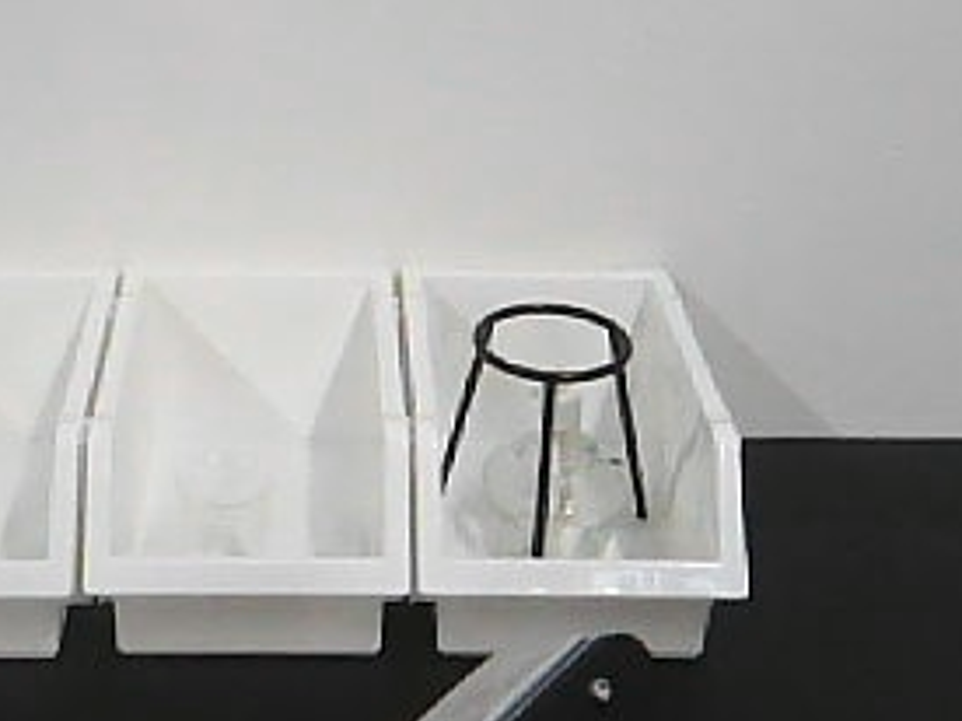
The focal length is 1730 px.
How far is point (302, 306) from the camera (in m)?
0.989
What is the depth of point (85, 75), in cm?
94.2
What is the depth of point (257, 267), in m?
0.988
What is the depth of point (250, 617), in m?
0.831
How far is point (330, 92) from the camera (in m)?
0.950
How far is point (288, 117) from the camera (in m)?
0.958
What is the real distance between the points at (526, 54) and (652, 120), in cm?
8.0
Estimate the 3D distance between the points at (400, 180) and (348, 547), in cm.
20.7
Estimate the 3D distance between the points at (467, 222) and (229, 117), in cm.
14.7
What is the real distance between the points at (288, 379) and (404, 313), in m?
0.092
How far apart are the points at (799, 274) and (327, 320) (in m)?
0.273
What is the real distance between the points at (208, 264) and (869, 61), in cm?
38.2
